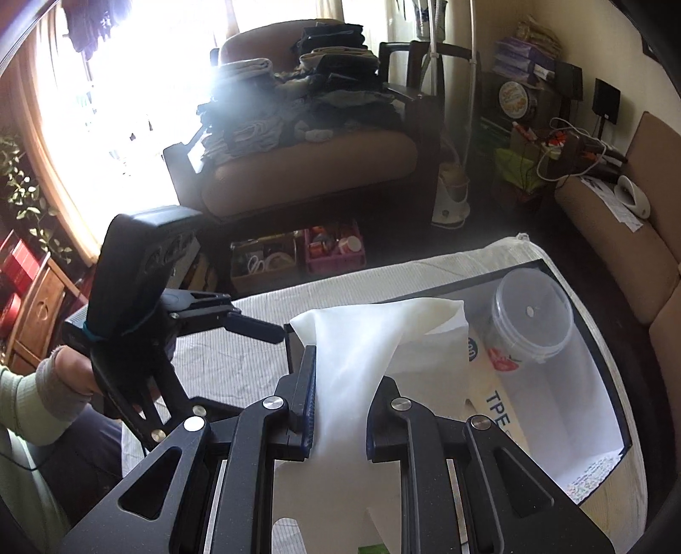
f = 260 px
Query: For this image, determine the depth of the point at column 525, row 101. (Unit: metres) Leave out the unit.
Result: 0.914
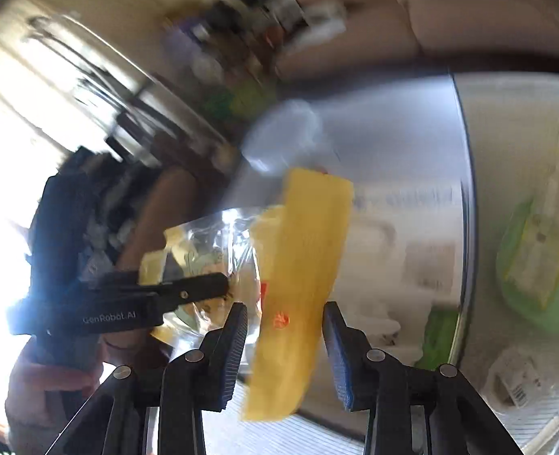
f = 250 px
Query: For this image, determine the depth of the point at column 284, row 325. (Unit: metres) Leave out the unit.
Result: 0.120
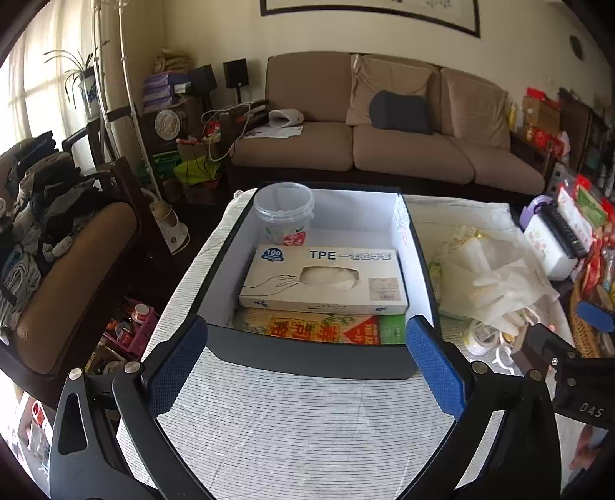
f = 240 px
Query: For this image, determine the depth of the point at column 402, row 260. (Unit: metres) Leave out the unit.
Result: 0.400
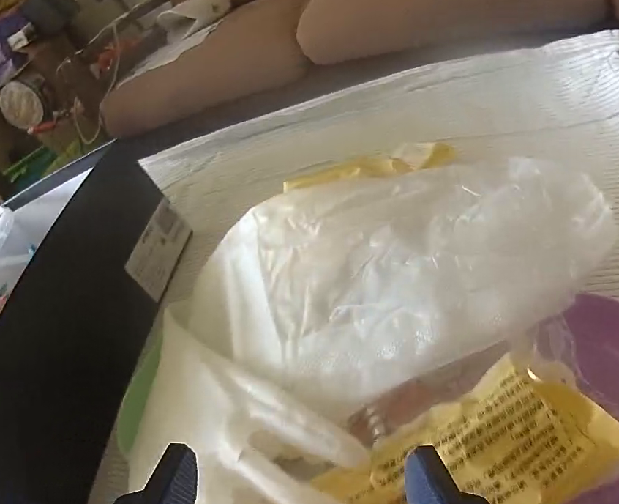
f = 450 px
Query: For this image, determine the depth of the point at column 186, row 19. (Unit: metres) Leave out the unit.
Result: 1.193
